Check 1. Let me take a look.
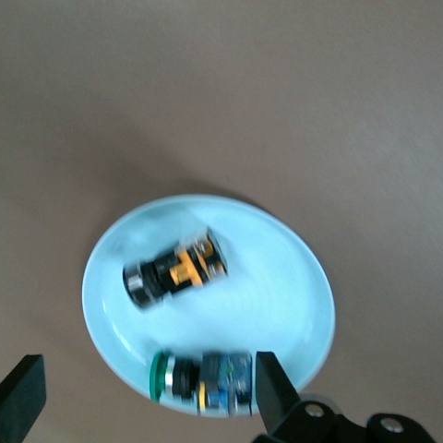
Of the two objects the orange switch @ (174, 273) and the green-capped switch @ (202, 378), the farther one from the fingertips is the green-capped switch.
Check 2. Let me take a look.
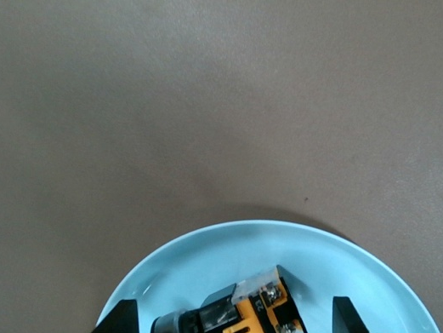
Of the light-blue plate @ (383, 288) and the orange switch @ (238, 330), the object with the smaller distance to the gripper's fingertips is the orange switch.
